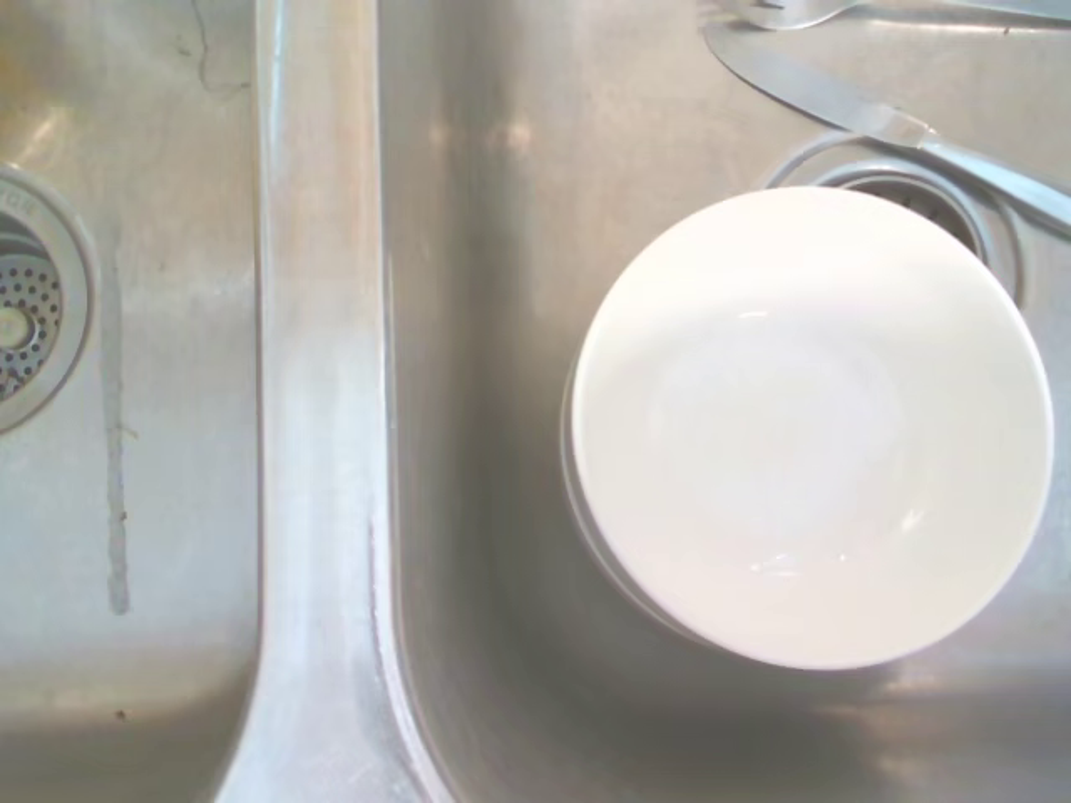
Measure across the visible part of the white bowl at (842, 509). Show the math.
Actual size ≈ 14.8 cm
Edges: (737, 652), (887, 203)
Size in the image = √((887 - 737)² + (652 - 203)²) = 473 px
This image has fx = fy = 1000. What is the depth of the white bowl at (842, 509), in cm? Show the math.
Distance = focal length · actual size / size in the image = 1000 · 14.8 / 473 = 31.3 cm
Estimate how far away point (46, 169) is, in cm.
43.8
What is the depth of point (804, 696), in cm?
41.6
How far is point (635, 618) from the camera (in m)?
0.42
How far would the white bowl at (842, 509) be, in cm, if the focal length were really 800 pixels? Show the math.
Distance = focal length · actual size / size in the image = 800 · 14.8 / 473 = 25.0 cm
